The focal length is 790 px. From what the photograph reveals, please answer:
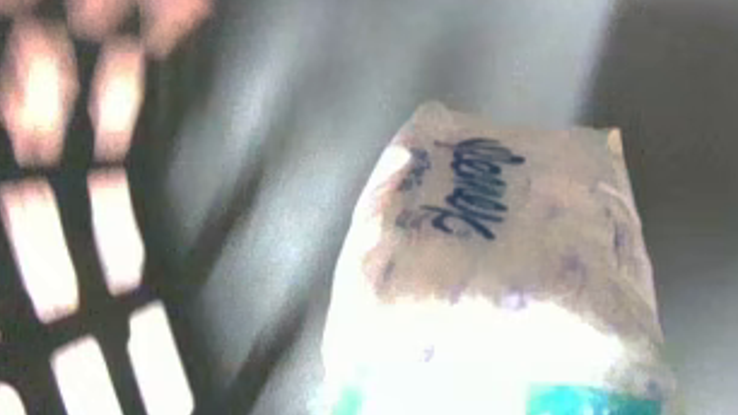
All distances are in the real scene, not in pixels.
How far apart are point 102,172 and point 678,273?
135 millimetres

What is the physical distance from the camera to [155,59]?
18.6cm

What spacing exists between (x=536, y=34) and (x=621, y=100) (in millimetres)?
25

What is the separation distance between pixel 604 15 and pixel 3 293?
0.138 meters

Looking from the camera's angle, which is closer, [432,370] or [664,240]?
[432,370]

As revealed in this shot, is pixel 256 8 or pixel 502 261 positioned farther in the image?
pixel 256 8

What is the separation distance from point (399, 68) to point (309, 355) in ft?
0.243

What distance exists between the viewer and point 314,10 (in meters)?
0.187

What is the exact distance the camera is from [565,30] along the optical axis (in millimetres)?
181

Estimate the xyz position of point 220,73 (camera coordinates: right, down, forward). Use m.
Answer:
(-0.034, -0.031, 0.193)

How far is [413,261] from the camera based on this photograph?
0.216 ft

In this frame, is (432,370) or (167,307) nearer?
(432,370)

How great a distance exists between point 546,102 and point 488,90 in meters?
0.014

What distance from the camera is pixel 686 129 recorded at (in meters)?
0.179

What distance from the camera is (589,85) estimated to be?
7.14 inches

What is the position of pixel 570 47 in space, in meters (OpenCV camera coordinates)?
(0.047, -0.037, 0.181)

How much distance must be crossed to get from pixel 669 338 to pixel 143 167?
0.133 m

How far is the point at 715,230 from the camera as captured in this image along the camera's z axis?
0.180 meters

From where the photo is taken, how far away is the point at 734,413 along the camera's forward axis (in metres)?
0.182

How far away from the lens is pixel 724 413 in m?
0.183

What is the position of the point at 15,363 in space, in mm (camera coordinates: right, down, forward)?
(-63, 28, 146)
